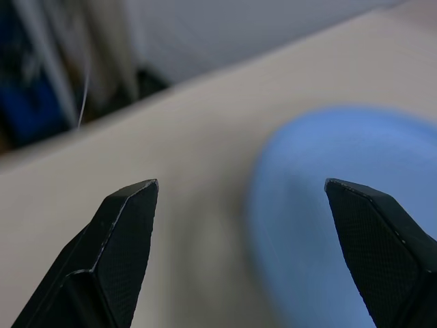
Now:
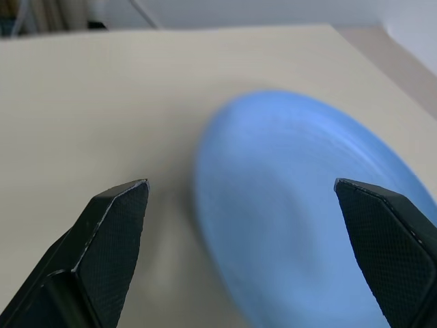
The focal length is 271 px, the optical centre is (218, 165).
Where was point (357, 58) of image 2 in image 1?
[419, 37]
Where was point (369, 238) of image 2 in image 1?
on the gripper
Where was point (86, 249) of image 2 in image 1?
on the gripper
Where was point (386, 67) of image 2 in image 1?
out of view
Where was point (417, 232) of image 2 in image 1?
on the gripper
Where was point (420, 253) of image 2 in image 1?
on the gripper
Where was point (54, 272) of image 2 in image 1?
on the gripper
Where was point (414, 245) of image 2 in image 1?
on the gripper
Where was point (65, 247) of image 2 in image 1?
on the gripper
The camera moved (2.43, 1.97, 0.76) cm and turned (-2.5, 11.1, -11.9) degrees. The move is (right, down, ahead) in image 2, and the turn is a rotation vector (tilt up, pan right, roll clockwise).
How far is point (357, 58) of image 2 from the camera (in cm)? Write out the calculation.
In image 1: (419, 37)
Lens distortion: small
Corrected for the turn = (419, 37) rotated by (2.5, -11.1, 11.9) degrees = (370, 74)
Disparity in y = 74 - 58 = 16 px
Pixels from centre = 74 - 165 = -91 px
Depth = (focal length * move down - pixels from centre * move ahead) / disparity = (271 * 1.97 - (-91) * 0.76) / 16 = (533.87 - (-69.16)) / 16 = 603.03 / 16 = 37.7 cm
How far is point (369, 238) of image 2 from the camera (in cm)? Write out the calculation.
In image 1: it moves with the camera, so can't triangulate
Depth by eye ≈ 8.0 cm
